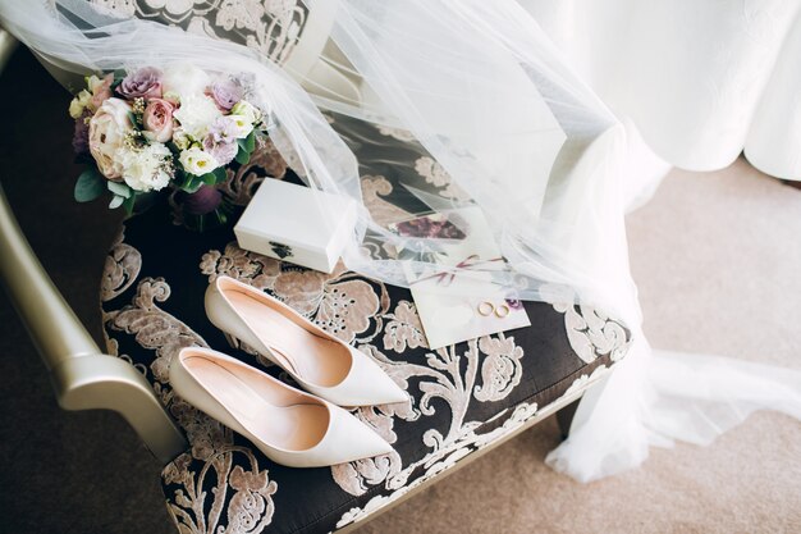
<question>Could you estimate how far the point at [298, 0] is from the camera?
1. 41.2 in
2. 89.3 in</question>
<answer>1</answer>
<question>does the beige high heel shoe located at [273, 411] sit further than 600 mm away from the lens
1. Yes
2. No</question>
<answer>1</answer>
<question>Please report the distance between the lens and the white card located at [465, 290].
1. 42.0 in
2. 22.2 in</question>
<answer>1</answer>
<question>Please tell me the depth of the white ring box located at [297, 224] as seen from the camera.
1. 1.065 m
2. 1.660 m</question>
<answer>1</answer>
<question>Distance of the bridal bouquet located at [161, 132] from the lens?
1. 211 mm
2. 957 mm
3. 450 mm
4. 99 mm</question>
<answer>2</answer>
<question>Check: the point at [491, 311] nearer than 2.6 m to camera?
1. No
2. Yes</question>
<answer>2</answer>
